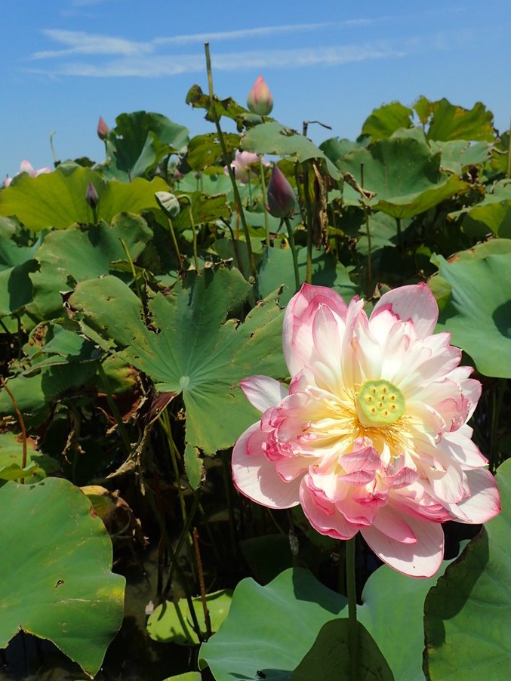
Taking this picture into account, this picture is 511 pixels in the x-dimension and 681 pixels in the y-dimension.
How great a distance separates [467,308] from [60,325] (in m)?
0.95

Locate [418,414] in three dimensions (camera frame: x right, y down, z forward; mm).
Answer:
(159, 73, 571)

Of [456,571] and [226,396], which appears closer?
[456,571]

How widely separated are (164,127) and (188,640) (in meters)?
2.36

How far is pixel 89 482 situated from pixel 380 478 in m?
1.29

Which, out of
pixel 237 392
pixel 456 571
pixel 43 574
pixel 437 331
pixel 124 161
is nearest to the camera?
pixel 456 571

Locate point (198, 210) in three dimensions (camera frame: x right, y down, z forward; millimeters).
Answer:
(-180, -413, 1862)

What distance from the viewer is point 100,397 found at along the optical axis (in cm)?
160

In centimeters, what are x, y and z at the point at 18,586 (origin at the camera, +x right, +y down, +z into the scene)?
(-35, 36, 86)

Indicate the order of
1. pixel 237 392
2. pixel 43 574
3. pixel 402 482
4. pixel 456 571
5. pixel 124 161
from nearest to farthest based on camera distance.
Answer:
pixel 402 482 → pixel 456 571 → pixel 43 574 → pixel 237 392 → pixel 124 161

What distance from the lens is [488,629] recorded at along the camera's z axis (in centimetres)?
65

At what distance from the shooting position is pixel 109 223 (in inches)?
77.6

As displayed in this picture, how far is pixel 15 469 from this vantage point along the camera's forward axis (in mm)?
1016

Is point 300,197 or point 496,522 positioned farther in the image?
point 300,197

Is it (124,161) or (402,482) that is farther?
(124,161)

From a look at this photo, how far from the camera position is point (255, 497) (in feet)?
1.90

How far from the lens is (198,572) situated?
51.8 inches

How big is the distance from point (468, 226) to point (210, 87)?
102 centimetres

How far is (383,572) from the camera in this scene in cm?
96

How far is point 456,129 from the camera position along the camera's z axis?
2.97 m

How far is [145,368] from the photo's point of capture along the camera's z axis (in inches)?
43.2

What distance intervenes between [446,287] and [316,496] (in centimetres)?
88

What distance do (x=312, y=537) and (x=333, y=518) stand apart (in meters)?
0.68
